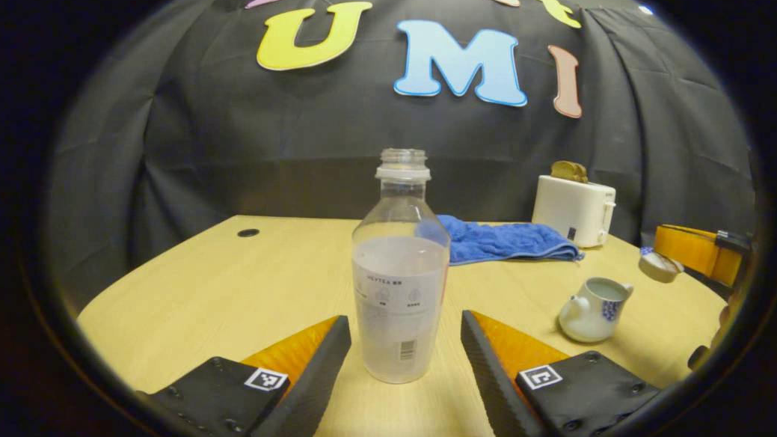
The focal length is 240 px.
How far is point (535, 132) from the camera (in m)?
0.573
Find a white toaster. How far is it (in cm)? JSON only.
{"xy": [573, 203], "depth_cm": 46.6}
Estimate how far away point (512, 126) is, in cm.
56.6
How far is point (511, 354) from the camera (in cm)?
8.4
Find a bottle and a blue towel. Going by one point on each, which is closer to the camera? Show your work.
Bottle: at (401, 237), depth ≈ 12.9 cm
Blue towel: at (530, 241), depth ≈ 45.1 cm
Depths: 12.9 < 45.1
Closer: bottle
